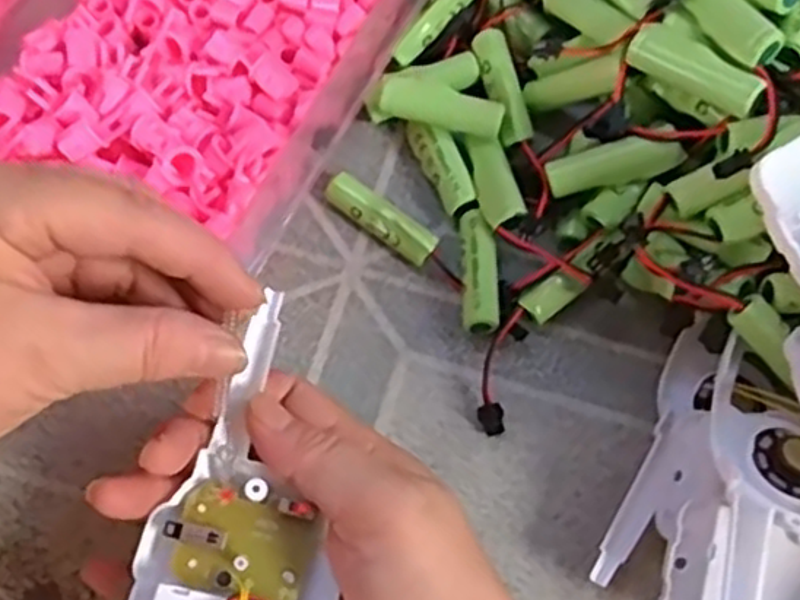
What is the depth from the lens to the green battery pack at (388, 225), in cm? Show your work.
Edge pixels: (328, 182), (431, 254)
Actual span across the view ≈ 5.2 cm
Span in the image = √((431 - 328)² + (254 - 182)²) = 126 px
Focal length ≈ 880 px
Distance from the camera = focal length · actual span / span in the image = 880 · 5.2 / 126 = 36.3 cm
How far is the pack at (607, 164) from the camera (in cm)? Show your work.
Edge pixels: (547, 177), (683, 149)
Actual span across the view ≈ 5.4 cm
Span in the image = √((683 - 547)² + (177 - 149)²) = 139 px
Distance from the camera = focal length · actual span / span in the image = 880 · 5.4 / 139 = 34.2 cm
